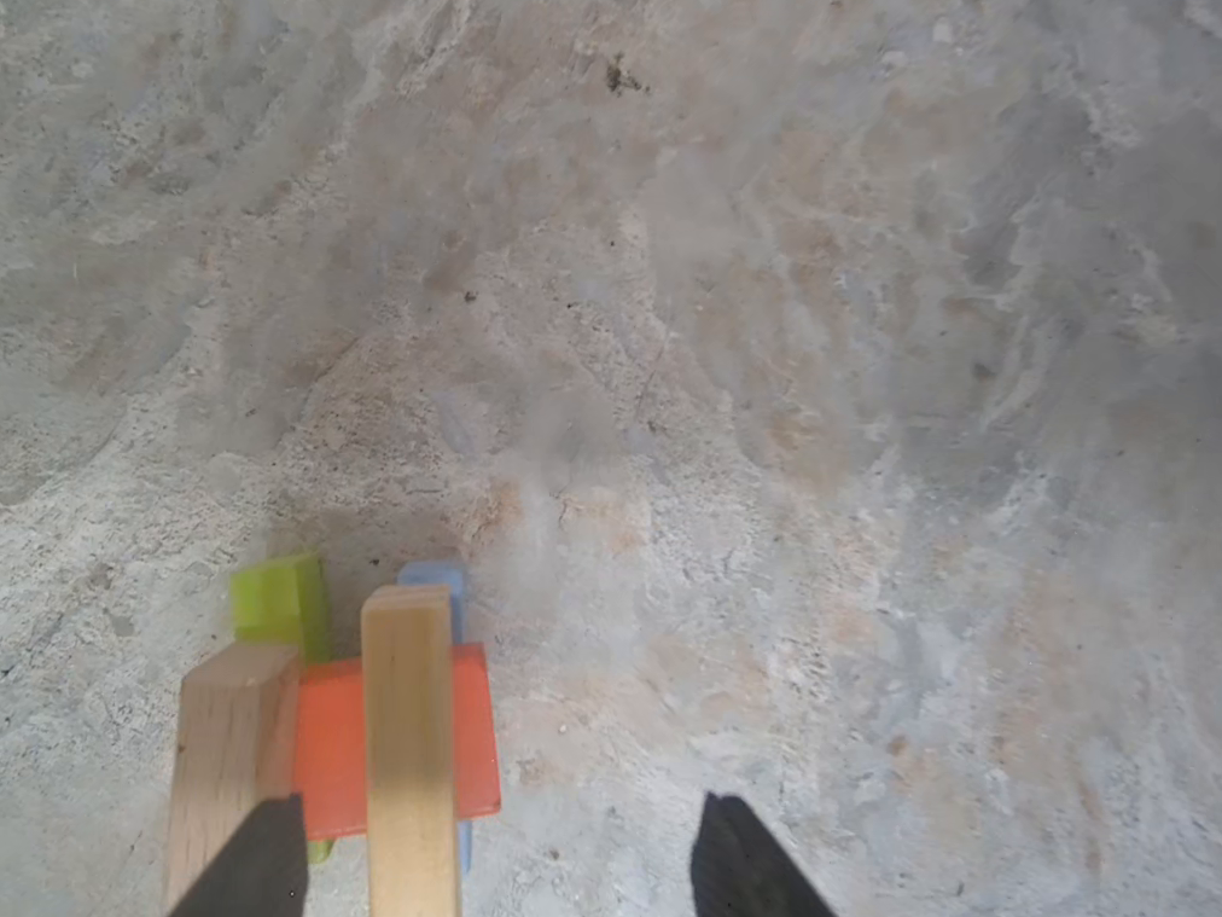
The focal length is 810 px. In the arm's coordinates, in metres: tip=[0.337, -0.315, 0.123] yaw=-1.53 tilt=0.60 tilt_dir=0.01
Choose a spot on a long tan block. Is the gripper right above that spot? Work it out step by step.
Long tan block: at (408, 796)
Spot straight below the gripper: (486, 694)
Gap right in the picture ≈ -0.013 m
Gap up in the picture ≈ -0.008 m
Picture right, in the arm's axes = (cos(yaw), sin(yaw)) = (cos(-1.53), sin(-1.53)) = (0.041, -0.999)
Picture up, in the arm's axes = (-sin(yaw), cos(yaw)) = (0.999, 0.041)
Move = gap right * picture right + gap up * picture up = -0.013 * (0.041, -0.999) + (-0.008) * (0.999, 0.041) = (-0.009, 0.013) m
Target = tip + move = (0.337, -0.315) + (-0.009, 0.013) = (0.328, -0.302) m
Distance to move = sqrt((-0.009)^2 + 0.013^2) = 0.016 m
Lined up (within 0.02 m)? 0.016 < 0.02, so yes
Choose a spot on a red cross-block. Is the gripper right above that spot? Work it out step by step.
Red cross-block: at (336, 746)
Spot straight below the gripper: (486, 694)
Gap right in the picture ≈ -0.030 m
Gap up in the picture ≈ -0.009 m
Picture right, in the arm's axes = (cos(yaw), sin(yaw)) = (cos(-1.53), sin(-1.53)) = (0.041, -0.999)
Picture up, in the arm's axes = (-sin(yaw), cos(yaw)) = (0.999, 0.041)
Move = gap right * picture right + gap up * picture up = -0.030 * (0.041, -0.999) + (-0.009) * (0.999, 0.041) = (-0.010, 0.030) m
Target = tip + move = (0.337, -0.315) + (-0.010, 0.030) = (0.327, -0.285) m
Distance to move = sqrt((-0.010)^2 + 0.030^2) = 0.032 m
Lined up (within 0.02 m)? 0.032 >= 0.02, so no
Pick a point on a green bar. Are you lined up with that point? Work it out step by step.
Green bar: at (278, 607)
Spot straight below the gripper: (486, 694)
Gap right in the picture ≈ -0.046 m
Gap up in the picture ≈ 0.015 m
Picture right, in the arm's axes = (cos(yaw), sin(yaw)) = (cos(-1.53), sin(-1.53)) = (0.041, -0.999)
Picture up, in the arm's axes = (-sin(yaw), cos(yaw)) = (0.999, 0.041)
Move = gap right * picture right + gap up * picture up = -0.046 * (0.041, -0.999) + 0.015 * (0.999, 0.041) = (0.013, 0.047) m
Target = tip + move = (0.337, -0.315) + (0.013, 0.047) = (0.350, -0.268) m
Distance to move = sqrt(0.013^2 + 0.047^2) = 0.049 m
Lined up (within 0.02 m)? 0.049 >= 0.02, so no
